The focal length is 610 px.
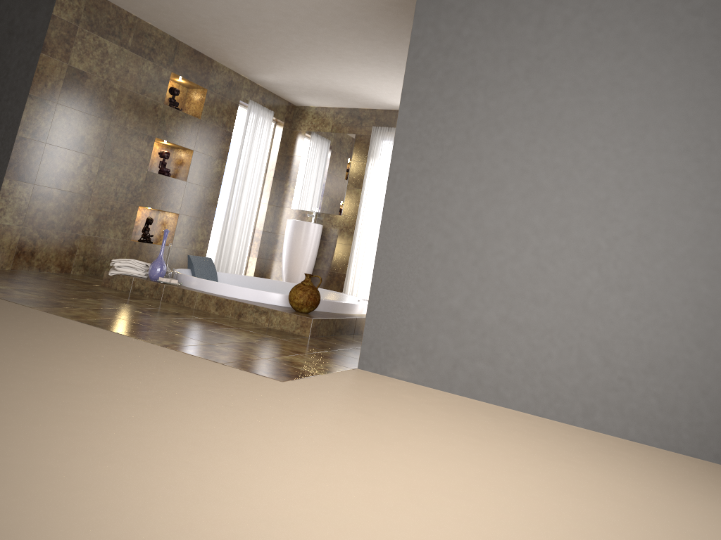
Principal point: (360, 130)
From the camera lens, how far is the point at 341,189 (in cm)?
787

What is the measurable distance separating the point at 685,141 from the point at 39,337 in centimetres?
300

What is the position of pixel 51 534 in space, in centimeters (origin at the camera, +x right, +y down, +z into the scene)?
(-54, 71, 106)

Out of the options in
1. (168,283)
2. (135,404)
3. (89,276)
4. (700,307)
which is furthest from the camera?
(89,276)

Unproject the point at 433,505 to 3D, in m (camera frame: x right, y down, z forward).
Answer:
(0.18, 0.92, 1.49)

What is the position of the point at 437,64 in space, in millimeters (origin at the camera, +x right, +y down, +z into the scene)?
(438, -375, 3454)

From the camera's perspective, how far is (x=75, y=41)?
212 inches

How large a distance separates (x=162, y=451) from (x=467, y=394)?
1.77 m

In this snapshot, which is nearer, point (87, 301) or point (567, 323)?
point (567, 323)

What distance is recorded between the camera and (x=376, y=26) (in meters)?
5.19

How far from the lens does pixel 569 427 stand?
2.65 metres

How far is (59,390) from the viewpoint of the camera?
6.27 ft

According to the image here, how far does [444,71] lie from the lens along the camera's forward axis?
11.2 feet

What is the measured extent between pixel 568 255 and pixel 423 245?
73 centimetres

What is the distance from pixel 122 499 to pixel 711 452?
7.63 ft

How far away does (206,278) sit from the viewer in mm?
5753

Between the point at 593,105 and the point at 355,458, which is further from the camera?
the point at 593,105

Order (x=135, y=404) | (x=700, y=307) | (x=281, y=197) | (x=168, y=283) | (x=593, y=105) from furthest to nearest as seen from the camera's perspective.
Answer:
(x=281, y=197) → (x=168, y=283) → (x=593, y=105) → (x=700, y=307) → (x=135, y=404)

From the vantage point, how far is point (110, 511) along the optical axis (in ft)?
3.87

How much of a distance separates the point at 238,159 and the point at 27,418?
230 inches

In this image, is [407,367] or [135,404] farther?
[407,367]

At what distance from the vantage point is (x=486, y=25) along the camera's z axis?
338cm

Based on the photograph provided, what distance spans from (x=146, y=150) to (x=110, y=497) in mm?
5230
